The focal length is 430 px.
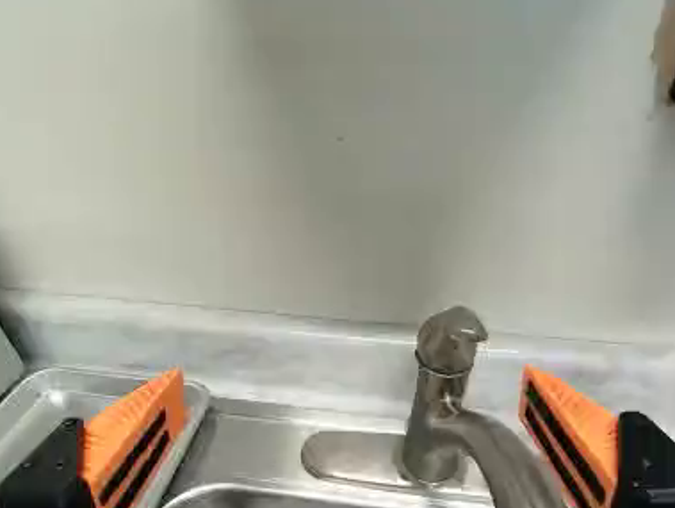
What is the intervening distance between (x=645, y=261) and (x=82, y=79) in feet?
1.717

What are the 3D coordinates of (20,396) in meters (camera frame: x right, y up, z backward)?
(-0.368, -0.167, -0.493)

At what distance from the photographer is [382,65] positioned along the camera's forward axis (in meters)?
0.335

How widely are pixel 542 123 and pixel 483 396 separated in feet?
0.953

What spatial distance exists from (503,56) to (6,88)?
42.5 centimetres

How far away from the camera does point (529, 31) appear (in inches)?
12.05

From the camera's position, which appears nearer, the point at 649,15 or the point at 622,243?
the point at 649,15

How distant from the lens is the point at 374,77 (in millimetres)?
341

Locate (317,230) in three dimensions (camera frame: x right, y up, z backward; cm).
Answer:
(-1.9, 2.1, -42.2)

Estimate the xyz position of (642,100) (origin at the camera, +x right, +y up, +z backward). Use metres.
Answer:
(0.226, 0.113, -0.315)

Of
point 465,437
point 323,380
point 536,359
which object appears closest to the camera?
point 465,437

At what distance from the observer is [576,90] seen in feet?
1.049

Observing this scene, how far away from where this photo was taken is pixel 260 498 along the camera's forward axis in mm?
412

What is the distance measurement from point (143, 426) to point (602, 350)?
0.447 metres

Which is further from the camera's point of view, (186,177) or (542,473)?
(186,177)

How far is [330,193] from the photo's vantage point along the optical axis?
39.9 cm

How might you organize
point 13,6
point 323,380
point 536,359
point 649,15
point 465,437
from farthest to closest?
1. point 323,380
2. point 536,359
3. point 13,6
4. point 649,15
5. point 465,437

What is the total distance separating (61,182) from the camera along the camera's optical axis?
0.442m

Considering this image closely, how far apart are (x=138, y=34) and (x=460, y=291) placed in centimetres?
36.3

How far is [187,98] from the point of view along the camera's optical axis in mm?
374

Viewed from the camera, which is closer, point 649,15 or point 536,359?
point 649,15

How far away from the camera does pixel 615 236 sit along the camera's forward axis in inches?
14.67

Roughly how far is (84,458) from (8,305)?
520 mm
